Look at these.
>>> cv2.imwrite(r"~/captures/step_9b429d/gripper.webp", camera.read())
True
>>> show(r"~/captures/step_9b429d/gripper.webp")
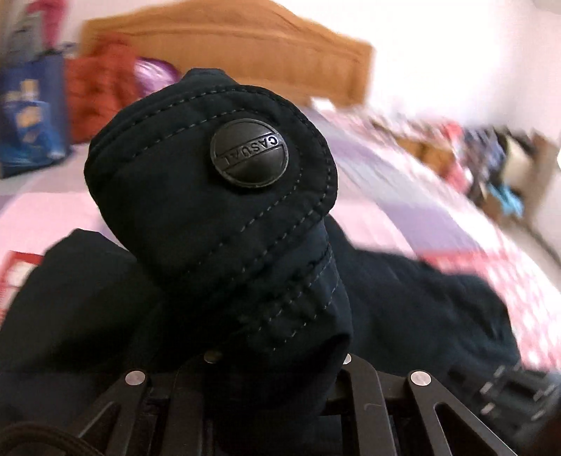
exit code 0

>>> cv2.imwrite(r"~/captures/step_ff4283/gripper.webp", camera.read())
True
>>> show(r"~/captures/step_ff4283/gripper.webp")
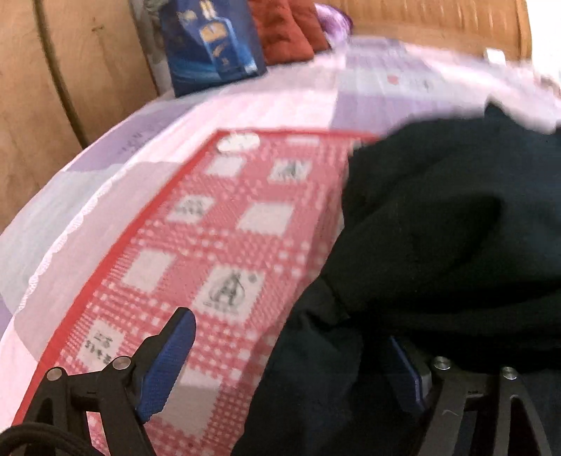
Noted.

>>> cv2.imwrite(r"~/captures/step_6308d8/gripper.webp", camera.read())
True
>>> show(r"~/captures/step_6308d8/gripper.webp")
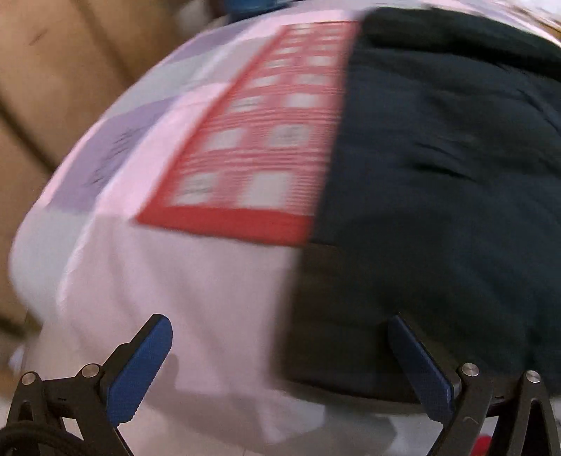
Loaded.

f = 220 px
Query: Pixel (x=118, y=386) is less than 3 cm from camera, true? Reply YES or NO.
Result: NO
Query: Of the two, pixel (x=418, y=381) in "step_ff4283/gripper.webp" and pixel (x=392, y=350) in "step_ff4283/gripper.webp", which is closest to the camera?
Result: Pretty sure it's pixel (x=418, y=381) in "step_ff4283/gripper.webp".
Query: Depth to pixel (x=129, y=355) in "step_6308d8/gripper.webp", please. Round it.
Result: Around 6 cm.
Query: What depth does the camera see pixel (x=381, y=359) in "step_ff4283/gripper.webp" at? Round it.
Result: The depth is 8 cm.
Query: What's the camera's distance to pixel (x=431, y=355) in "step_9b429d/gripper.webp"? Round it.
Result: Approximately 18 cm.
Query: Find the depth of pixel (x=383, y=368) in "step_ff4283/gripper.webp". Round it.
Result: Depth: 8 cm.
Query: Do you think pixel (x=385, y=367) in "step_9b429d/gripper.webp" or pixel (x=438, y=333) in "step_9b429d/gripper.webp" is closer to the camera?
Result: Looks like pixel (x=385, y=367) in "step_9b429d/gripper.webp".
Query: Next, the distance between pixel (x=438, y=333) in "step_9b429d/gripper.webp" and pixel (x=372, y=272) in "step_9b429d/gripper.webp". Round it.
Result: I'd say 13 cm.
